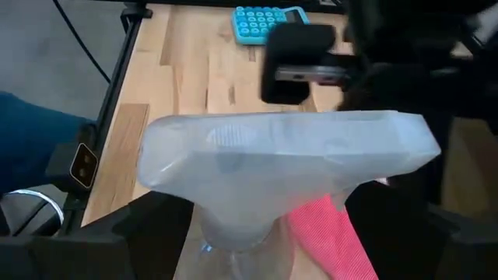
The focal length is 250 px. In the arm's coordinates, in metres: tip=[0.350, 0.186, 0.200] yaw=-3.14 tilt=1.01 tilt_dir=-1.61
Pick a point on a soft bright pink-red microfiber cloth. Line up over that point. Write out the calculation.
Soft bright pink-red microfiber cloth: at (322, 229)
Going straight down, the gripper lands at: (271, 183)
Error right in the image ~ 0.093 m
Error up in the image ~ 0.047 m (as if seen from straight overhead; perspective puts the point's pixel below the landing spot)
Image right, in the arm's axes = (cos(yaw), sin(yaw)) = (cos(-3.14), sin(-3.14)) = (-1.000, -0.002)
Image up, in the arm's axes = (-sin(yaw), cos(yaw)) = (0.002, -1.000)
Move = error right * image right + error up * image up = 0.093 * (-1.000, -0.002) + 0.047 * (0.002, -1.000) = (-0.093, -0.047) m
Target = tip + move = (0.350, 0.186) + (-0.093, -0.047) = (0.257, 0.139) m
Distance to move = sqrt((-0.093)**2 + (-0.047)**2) = 0.104 m
Lined up to begin with (within 0.02 m)? 0.104 >= 0.02, so no
